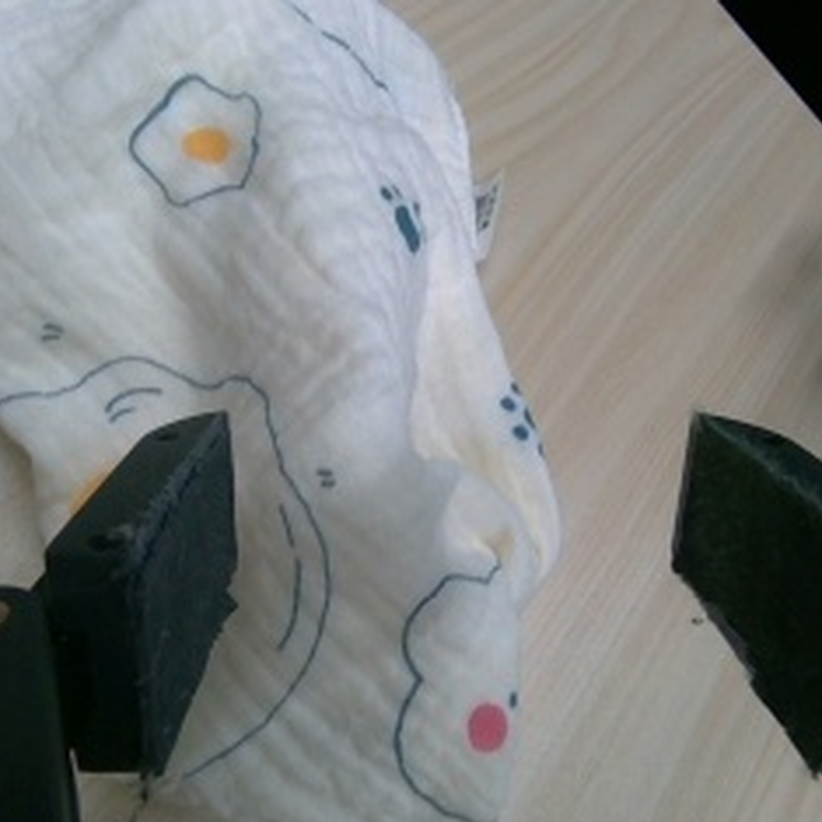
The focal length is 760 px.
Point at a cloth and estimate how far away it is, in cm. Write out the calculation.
Location: (183, 162)
Edge pixels: (31, 460), (483, 301)
Apparent size = √((483 − 31)² + (460 − 301)²) = 479 px
Real size ≈ 10.0 cm
Depth = focal length × real size ÷ apparent size = 760 × 10.0 ÷ 479 = 15.9 cm
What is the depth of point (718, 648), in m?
0.21
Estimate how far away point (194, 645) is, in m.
0.08
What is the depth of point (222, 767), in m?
0.12
